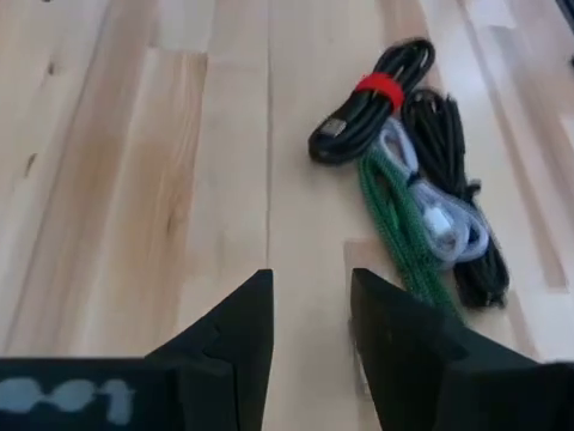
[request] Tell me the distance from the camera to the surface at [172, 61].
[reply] Approximately 27.2 centimetres.
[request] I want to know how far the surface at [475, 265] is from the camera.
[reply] Approximately 19.7 centimetres.
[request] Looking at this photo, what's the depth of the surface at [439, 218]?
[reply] Approximately 20.9 centimetres.
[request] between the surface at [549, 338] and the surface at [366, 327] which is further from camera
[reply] The surface at [549, 338].
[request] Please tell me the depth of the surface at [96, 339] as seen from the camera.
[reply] Approximately 18.1 centimetres.
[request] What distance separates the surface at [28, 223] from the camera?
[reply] Approximately 20.3 centimetres.
